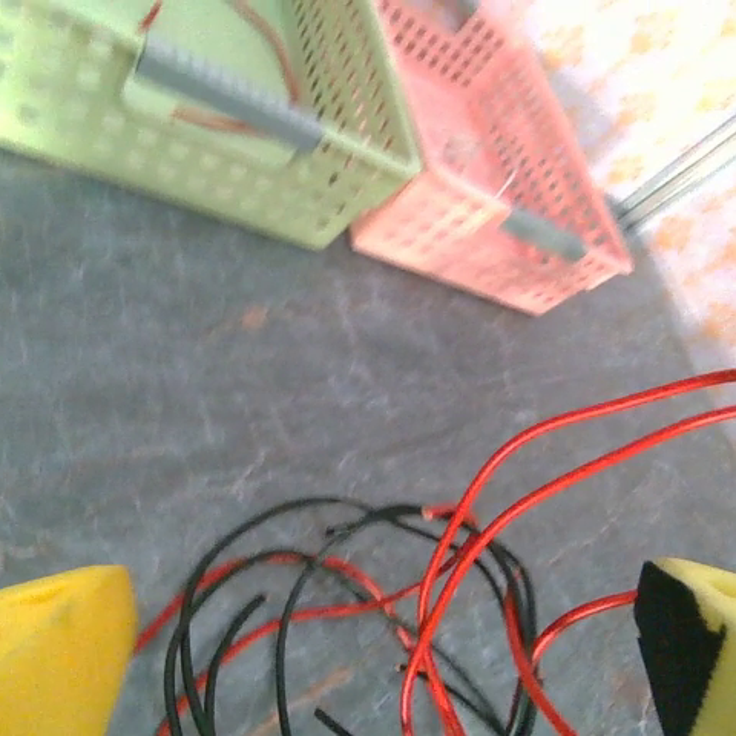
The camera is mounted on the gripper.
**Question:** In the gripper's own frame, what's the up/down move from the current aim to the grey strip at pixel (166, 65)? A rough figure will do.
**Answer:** Up 8 cm

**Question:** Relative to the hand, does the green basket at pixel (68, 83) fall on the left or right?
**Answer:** Left

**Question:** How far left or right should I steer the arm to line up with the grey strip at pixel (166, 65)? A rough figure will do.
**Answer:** Left 8 cm

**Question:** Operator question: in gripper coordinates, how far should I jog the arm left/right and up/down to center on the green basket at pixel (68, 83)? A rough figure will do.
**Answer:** Left 13 cm and up 7 cm

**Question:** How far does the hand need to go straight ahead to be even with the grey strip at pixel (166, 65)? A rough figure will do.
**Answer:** 18 cm

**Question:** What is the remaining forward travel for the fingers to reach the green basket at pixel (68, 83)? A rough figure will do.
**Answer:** 19 cm

